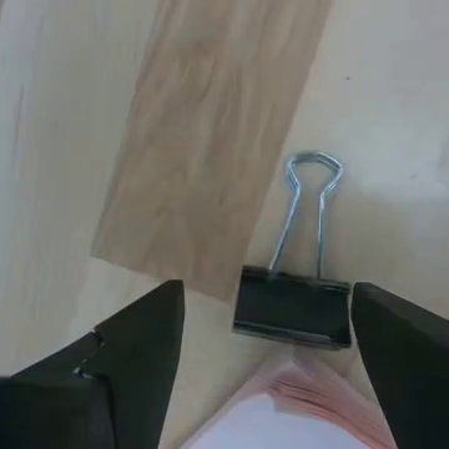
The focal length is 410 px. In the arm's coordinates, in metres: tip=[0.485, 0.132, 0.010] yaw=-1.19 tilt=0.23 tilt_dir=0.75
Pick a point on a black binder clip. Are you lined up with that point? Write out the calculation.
Black binder clip: pixel (292, 307)
Going straight down, the gripper lands at: (269, 283)
Gap right in the picture ≈ 0.007 m
Gap up in the picture ≈ -0.006 m
Picture right, in the arm's axes = (cos(yaw), sin(yaw)) = (cos(-1.19), sin(-1.19)) = (0.372, -0.928)
Picture up, in the arm's axes = (-sin(yaw), cos(yaw)) = (0.928, 0.372)
Move = gap right × picture right + gap up × picture up = 0.007 × (0.372, -0.928) + (-0.006) × (0.928, 0.372) = (-0.003, -0.009) m
Goal = tip + move = (0.485, 0.132) + (-0.003, -0.009) = (0.482, 0.123) m
Distance to move = √((-0.003)² + (-0.009)²) = 0.009 m
Lined up (within 0.02 m)? 0.009 < 0.02, so yes
